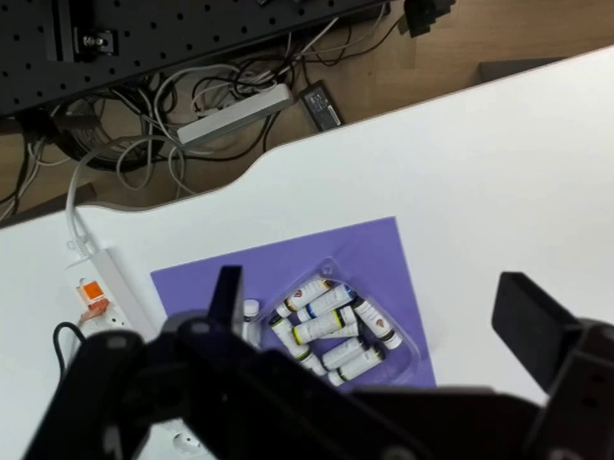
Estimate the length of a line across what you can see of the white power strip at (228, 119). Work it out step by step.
Actual span ≈ 32.0 cm
Edge pixels: (180, 141), (290, 92)
Span in the image = √((290 - 180)² + (141 - 92)²) = 120 px
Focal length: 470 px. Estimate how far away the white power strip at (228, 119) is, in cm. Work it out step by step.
Distance from the camera = focal length × actual span / span in the image = 470 × 32.0 / 120 = 125.3 cm
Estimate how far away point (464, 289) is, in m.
0.580
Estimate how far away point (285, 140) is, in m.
1.285
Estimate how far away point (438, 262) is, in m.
0.572
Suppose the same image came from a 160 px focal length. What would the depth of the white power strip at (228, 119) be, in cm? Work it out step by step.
Distance from the camera = focal length × actual span / span in the image = 160 × 32.0 / 120 = 42.7 cm
